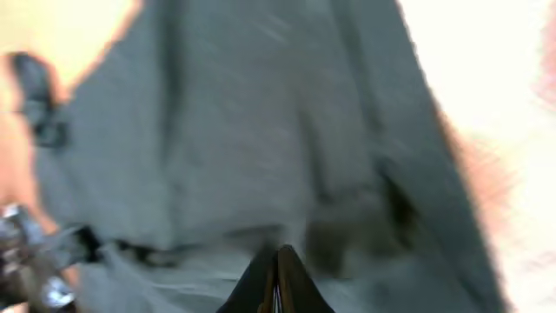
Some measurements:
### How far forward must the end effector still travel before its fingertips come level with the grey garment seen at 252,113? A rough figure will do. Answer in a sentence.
The along-axis distance from the fingertips to the grey garment seen at 252,113 works out to 0.06 metres.

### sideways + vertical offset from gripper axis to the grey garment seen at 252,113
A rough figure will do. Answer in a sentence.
The sideways and vertical offset from the gripper's axis to the grey garment seen at 252,113 is 0.01 metres left and 0.03 metres up.

